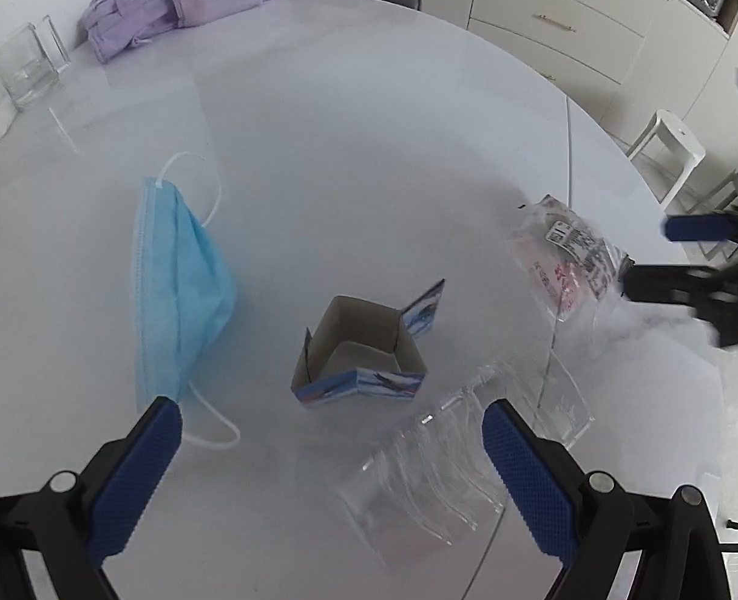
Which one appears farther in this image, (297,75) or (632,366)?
(297,75)

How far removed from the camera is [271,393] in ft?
0.655

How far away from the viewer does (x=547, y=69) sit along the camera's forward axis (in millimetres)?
1413

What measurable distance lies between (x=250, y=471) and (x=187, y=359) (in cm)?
7.0

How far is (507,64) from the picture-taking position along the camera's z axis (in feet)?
1.253

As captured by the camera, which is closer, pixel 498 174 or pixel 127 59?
pixel 498 174

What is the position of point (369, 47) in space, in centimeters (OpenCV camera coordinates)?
(0.9, -29.6, 36.7)

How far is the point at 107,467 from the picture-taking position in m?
0.064

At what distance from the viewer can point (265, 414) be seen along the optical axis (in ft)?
0.636

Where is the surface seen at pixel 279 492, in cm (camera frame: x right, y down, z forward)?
(-4.6, 10.3, 17.7)

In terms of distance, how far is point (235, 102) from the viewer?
1.008ft

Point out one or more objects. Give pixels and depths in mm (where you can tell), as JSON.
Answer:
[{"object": "small opened carton", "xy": [362, 357], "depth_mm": 211}, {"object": "blue face mask", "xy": [180, 285], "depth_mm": 168}, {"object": "table", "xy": [338, 90], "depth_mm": 321}, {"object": "crumpled clear plastic tray", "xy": [434, 473]}, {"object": "glass vase", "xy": [22, 67]}]

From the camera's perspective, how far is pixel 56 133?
29.2cm

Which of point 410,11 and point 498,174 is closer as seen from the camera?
point 498,174

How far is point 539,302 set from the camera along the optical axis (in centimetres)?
23.8

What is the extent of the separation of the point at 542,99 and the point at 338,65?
234mm

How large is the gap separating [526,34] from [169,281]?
6.147 ft

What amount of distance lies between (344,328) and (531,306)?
130 millimetres
